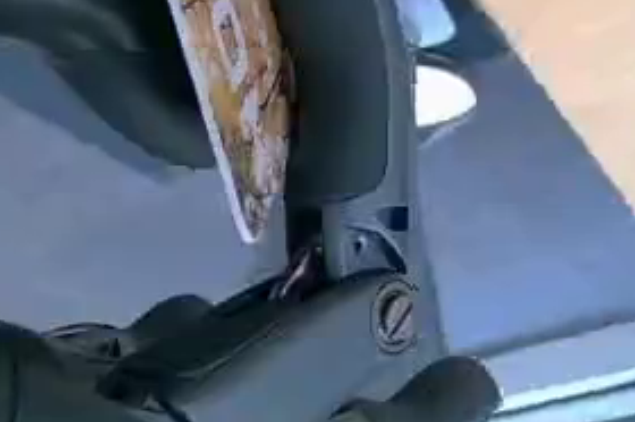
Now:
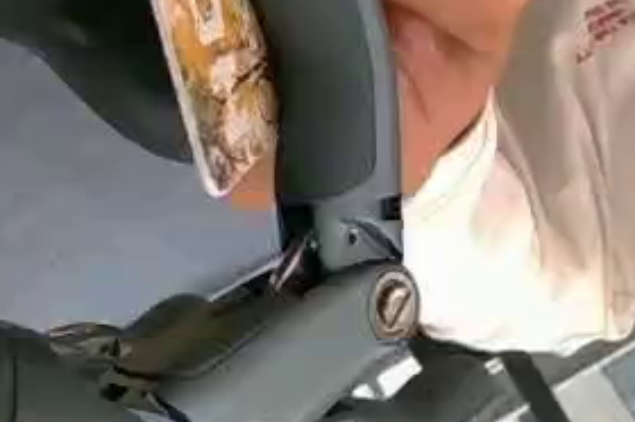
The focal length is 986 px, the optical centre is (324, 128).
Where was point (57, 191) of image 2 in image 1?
[499, 207]
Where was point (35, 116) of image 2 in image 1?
[504, 139]
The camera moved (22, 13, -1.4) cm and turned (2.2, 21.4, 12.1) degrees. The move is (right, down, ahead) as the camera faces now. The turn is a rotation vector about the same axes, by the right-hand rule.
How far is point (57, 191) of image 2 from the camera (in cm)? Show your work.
Same point in image 1: (499, 207)
Lens distortion: small
With the camera's turn undone = (499, 207) rotated by (-2.2, -21.4, -12.1) degrees = (146, 246)
Parallax in x = 146 - 57 = 89 px
Pixels from centre = 146 - 324 = -178 px
Depth = (focal length * move right - pixels from centre * move ahead) / parallax = (986 * 22 - (-178) * (-1.4)) / 89 = (21692 - 249.2) / 89 = 21442.8 / 89 = 240.9 cm
